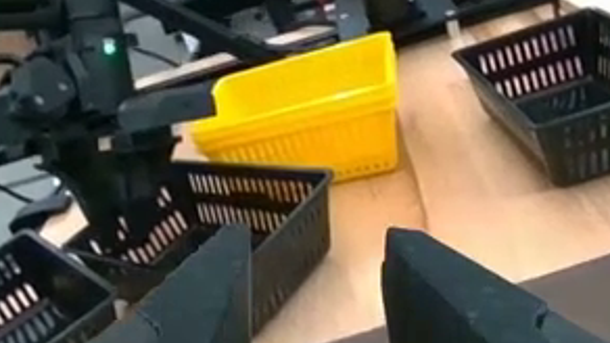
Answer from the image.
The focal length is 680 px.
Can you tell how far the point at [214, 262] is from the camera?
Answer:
It's roughly 8.9 centimetres from the lens.
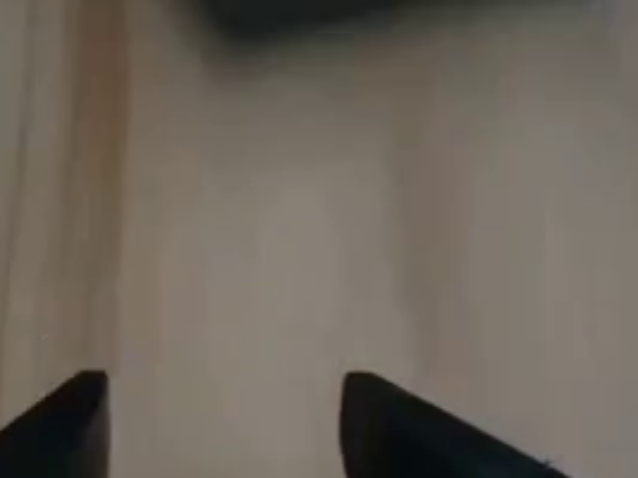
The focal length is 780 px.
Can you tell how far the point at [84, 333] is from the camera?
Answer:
It's roughly 29.4 centimetres from the lens.
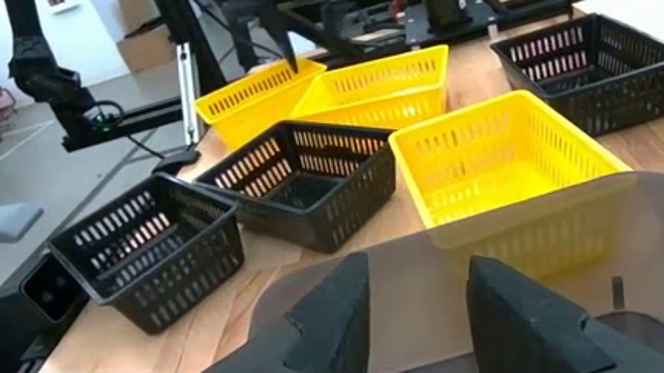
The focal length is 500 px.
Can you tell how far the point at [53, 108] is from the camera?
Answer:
It's roughly 80.7 centimetres from the lens.
